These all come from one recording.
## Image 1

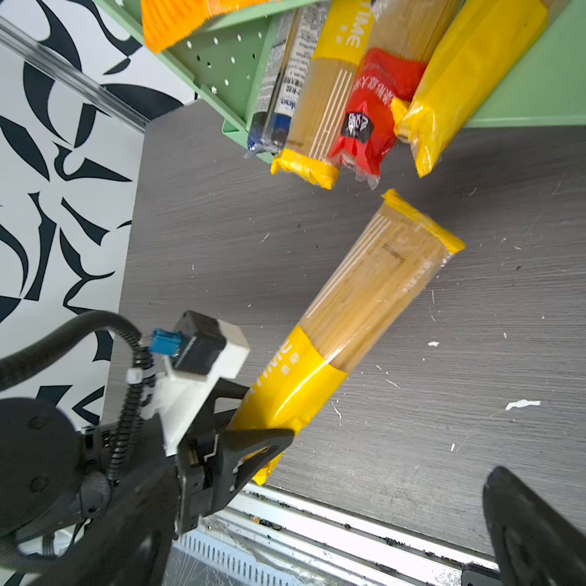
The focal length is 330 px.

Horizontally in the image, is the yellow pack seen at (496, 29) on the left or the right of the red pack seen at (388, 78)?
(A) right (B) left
A
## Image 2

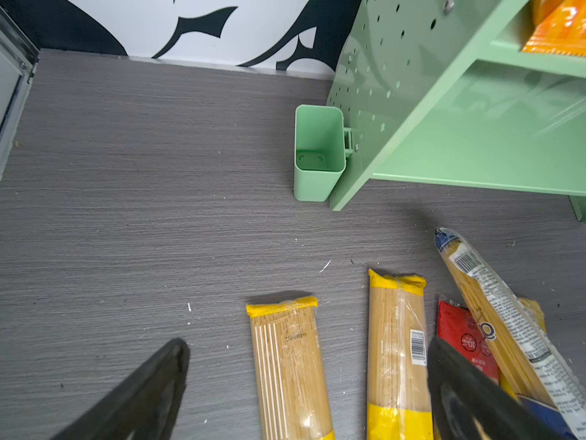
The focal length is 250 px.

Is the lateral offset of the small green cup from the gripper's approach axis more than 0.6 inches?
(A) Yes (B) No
A
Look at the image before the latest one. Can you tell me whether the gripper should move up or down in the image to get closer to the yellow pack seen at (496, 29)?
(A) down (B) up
B
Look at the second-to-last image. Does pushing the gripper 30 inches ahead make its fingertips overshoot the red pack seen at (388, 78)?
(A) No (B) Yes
B
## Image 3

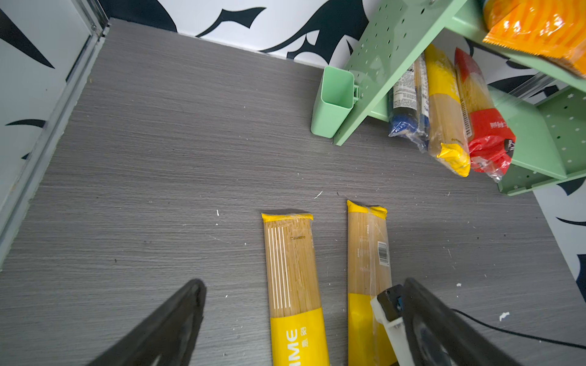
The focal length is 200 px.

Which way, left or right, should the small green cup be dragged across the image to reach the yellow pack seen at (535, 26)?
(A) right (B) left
A
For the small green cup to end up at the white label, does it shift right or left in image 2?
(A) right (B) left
A
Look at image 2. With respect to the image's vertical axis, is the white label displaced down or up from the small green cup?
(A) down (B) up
A
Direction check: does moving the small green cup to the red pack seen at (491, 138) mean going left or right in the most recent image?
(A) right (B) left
A
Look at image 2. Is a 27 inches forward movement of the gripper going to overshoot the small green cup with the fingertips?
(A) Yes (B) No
A
